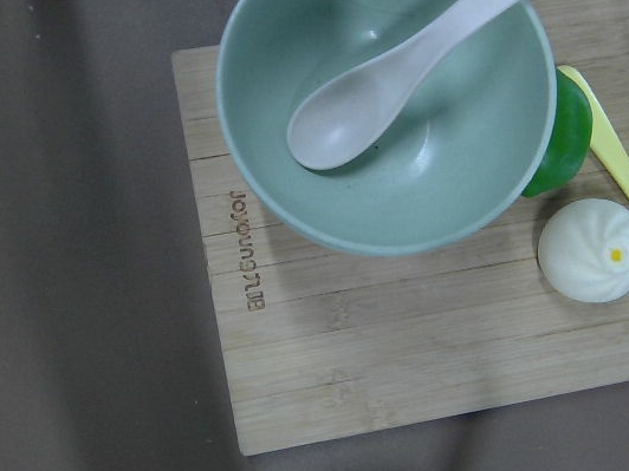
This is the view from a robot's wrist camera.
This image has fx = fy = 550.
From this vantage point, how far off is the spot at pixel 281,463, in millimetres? ~338 millimetres
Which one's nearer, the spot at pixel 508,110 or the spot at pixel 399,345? the spot at pixel 508,110
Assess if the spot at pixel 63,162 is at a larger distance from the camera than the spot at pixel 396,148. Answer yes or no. yes
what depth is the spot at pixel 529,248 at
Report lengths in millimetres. ~322 millimetres
